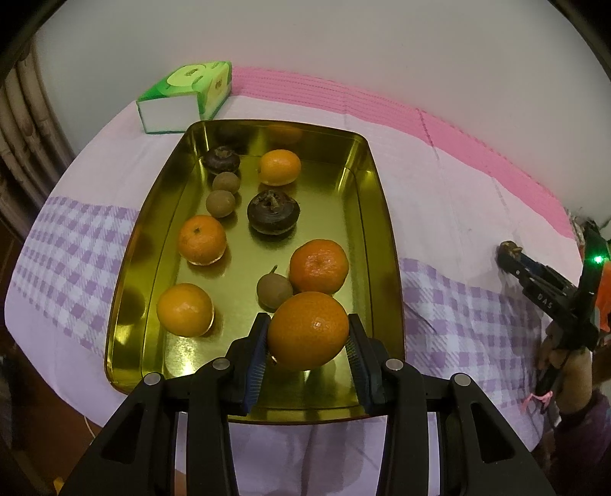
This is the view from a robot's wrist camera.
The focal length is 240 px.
**Which of the two, the orange mandarin at (307, 330) or the gold tin tray at (386, 229), is further from the camera?**
The gold tin tray.

**Calculate the distance from the green tissue pack at (187, 95) to the gold tin tray at (386, 229). Measure in cm.**
Around 26.1 centimeters.

**Could you tell me how far apart the orange mandarin at (307, 330) and the spot at (411, 322) really are in cm?**
Around 11.4 centimeters.

**Need depth of the spot at (269, 443) from the camera. Measure in cm.**
Around 12.0 centimeters.

**How far is the green tissue pack at (187, 95) from me, looking through this camera in cm?**
Around 20.0 centimeters.

**What distance separates the spot at (411, 322) from the camera in cm?**
Around 16.9 centimeters.

**How much is the distance from the spot at (418, 234) to the spot at (328, 313) in cm?**
Around 16.8 centimeters.

